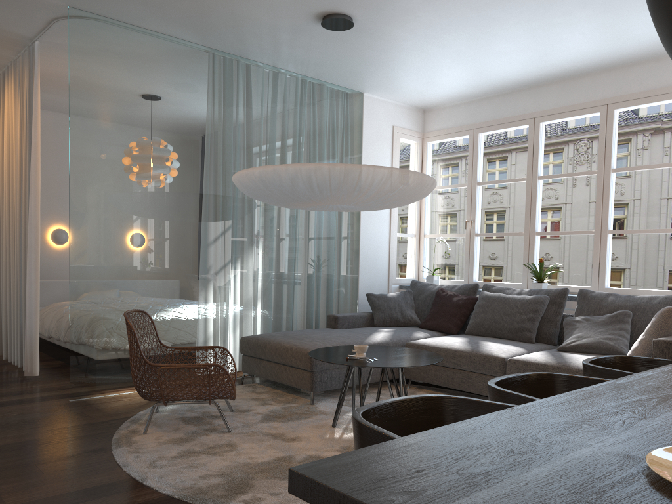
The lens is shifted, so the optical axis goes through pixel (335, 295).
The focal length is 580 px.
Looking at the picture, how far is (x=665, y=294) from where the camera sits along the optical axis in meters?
4.72

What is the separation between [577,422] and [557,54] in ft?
13.9

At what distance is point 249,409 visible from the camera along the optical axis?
405 cm

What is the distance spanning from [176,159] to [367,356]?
2310 mm

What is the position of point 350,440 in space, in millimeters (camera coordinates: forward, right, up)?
(3393, 82, -848)

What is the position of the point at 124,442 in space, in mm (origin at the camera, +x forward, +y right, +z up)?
(3272, -1193, -829)

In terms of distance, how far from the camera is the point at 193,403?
3.47 meters

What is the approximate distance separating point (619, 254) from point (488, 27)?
2312 inches

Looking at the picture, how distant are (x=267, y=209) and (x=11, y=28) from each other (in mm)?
2400

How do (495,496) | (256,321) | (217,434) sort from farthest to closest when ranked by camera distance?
(256,321)
(217,434)
(495,496)

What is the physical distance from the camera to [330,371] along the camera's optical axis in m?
4.33

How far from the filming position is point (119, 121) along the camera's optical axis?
4.32 metres

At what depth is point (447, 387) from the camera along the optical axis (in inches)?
196

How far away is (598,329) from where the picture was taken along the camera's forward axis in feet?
13.9

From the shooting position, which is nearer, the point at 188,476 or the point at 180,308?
the point at 188,476

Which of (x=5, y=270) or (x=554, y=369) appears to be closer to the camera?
(x=554, y=369)

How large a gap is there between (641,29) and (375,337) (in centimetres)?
302

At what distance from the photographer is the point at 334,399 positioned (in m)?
4.40

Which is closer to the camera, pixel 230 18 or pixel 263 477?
pixel 263 477

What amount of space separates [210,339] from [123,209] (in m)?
1.29

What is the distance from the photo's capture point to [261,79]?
5.12 meters

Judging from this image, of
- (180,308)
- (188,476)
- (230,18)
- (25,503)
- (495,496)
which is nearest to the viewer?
(495,496)

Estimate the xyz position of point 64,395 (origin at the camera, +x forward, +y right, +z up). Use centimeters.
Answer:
(437, -205, -75)
